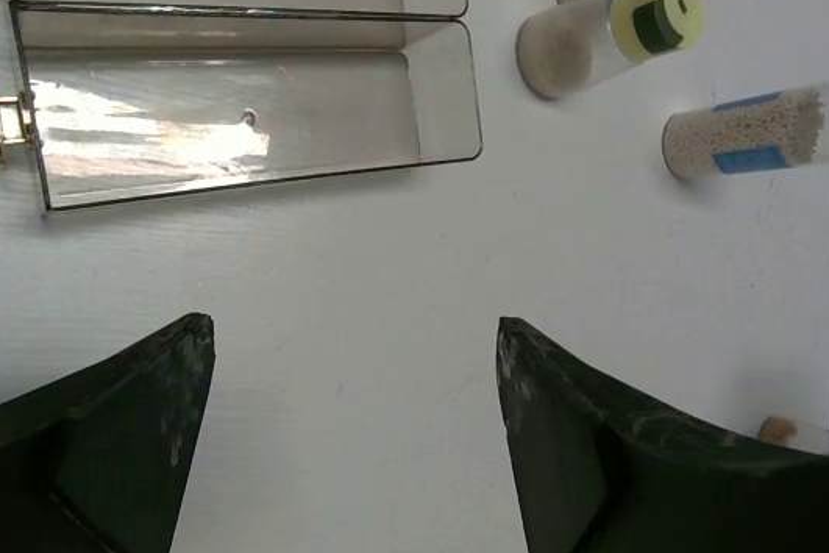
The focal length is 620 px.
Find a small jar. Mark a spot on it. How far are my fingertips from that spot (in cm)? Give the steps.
Where the fingertips would meet: at (351, 329), depth ≈ 14.9 cm
Small jar: at (825, 122), depth ≈ 42.3 cm
Ahead = object depth - fingertip depth = 42.3 - 14.9 = 27.4 cm
Right of the fingertips ≈ 32.0 cm
Down from the fingertips ≈ -11.3 cm
Total distance = √(ahead² + right² + down²) = √(27.4² + 32.0² + (-11.3)²) = 43.6 cm
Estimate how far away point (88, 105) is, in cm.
29.9
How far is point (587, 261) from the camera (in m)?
0.482
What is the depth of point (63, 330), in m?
0.295
